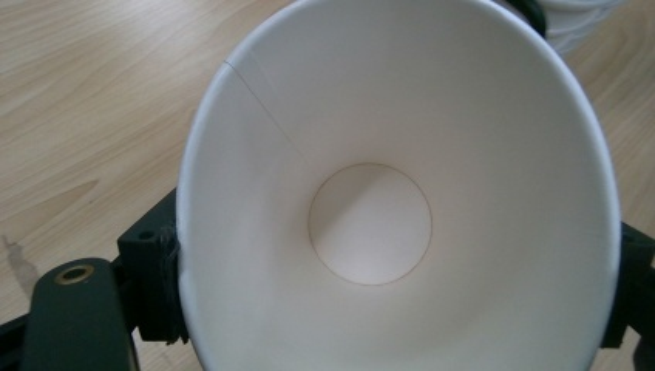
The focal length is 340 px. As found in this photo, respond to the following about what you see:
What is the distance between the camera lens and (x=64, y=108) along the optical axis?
217 mm

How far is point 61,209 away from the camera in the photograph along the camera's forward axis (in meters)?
0.192

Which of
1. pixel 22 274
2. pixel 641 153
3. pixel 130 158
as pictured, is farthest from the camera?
pixel 641 153

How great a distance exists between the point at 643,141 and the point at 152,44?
0.414 m

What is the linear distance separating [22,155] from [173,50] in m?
0.119

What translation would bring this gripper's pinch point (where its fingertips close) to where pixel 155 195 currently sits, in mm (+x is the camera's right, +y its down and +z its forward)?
(-115, 4, 92)

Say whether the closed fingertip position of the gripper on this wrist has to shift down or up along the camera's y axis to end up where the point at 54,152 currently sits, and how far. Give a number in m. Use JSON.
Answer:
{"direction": "up", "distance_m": 0.023}

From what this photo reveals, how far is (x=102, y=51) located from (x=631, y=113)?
443 mm

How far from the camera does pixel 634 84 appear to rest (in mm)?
319

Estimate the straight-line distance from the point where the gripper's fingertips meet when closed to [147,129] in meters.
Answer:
0.174

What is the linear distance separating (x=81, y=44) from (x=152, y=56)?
0.049 meters

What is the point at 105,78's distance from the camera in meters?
0.232

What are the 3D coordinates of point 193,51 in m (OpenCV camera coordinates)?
(-0.101, -0.102, 0.253)

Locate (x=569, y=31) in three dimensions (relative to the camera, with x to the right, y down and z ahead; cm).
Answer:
(16.6, -10.6, 22.9)

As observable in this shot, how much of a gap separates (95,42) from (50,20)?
0.121 ft

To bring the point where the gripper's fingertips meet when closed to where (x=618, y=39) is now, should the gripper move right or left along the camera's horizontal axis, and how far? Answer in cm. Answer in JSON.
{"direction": "right", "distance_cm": 29.1}

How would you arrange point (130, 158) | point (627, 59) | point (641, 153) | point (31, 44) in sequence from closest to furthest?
point (130, 158) → point (31, 44) → point (641, 153) → point (627, 59)

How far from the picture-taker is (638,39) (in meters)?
0.350

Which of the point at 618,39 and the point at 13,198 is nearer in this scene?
the point at 13,198

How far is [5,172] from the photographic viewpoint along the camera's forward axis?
19.5 centimetres

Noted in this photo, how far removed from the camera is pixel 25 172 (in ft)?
0.647

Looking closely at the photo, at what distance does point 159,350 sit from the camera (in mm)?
170

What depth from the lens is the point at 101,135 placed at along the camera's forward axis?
0.214 metres

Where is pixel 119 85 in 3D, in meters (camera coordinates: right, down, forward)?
(-0.144, -0.069, 0.231)

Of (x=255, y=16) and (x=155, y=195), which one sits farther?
(x=255, y=16)

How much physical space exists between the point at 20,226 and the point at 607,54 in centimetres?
49.7

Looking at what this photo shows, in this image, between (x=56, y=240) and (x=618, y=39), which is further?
(x=618, y=39)
